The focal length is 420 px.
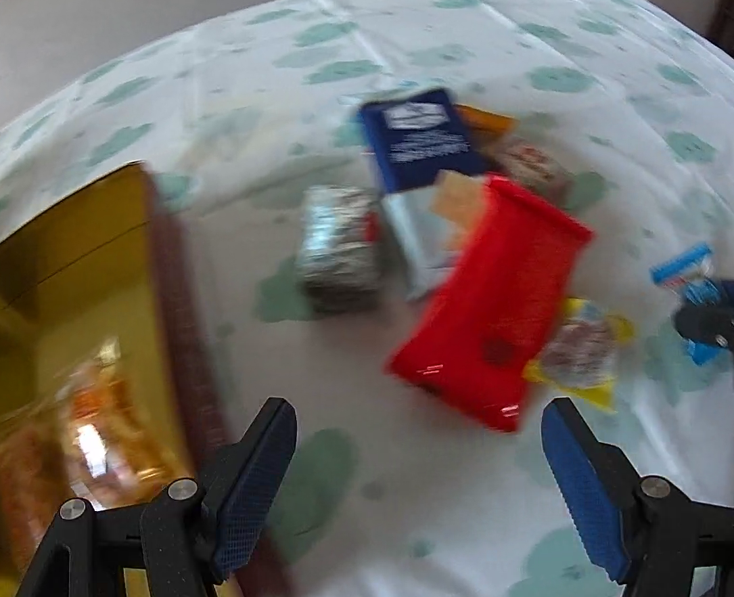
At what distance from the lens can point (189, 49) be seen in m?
0.397

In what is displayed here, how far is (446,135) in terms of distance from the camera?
0.206 metres

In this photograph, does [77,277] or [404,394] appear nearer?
[404,394]

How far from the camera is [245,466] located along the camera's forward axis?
86 mm

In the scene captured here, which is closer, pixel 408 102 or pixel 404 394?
pixel 404 394

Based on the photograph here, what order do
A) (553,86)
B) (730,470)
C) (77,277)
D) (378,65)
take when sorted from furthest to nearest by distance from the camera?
(378,65), (553,86), (77,277), (730,470)

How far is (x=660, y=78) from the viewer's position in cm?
31.3

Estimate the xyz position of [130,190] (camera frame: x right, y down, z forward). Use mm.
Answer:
(-145, -63, 217)

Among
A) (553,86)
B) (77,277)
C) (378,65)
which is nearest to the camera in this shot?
(77,277)

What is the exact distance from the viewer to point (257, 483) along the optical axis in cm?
8.7

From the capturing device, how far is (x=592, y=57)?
0.329m

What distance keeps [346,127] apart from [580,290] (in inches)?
7.47

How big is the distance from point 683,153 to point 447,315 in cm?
26.3

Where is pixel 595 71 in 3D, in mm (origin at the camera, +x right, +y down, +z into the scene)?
(213, -221, 313)

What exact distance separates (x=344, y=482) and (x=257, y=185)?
7.23 inches

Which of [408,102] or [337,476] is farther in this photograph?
[408,102]

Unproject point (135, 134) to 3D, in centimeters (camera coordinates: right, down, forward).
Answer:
(-21.0, -14.2, 30.9)

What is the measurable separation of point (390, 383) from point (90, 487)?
150 mm

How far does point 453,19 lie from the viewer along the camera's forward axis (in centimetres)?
37.6

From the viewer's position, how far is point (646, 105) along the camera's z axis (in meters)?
0.284

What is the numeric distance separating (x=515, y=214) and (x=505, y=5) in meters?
0.404

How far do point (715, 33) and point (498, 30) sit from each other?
6.946ft

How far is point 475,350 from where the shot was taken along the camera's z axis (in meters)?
0.165
